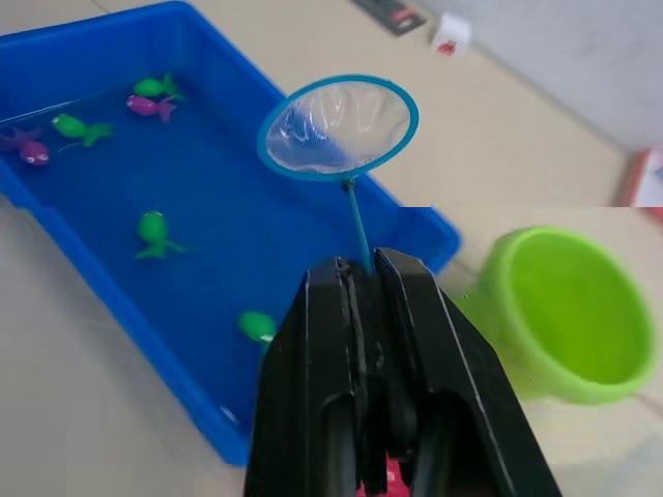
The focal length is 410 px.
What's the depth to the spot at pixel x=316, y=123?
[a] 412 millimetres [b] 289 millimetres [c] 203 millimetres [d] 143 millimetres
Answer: c
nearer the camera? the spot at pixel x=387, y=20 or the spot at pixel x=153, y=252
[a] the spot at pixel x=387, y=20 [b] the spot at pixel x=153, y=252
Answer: b
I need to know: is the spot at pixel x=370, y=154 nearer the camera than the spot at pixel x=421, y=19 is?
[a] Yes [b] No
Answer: a
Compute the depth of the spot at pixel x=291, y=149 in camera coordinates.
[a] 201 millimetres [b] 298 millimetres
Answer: a
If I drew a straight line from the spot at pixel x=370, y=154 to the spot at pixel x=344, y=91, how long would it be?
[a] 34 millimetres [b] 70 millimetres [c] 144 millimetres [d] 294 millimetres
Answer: a
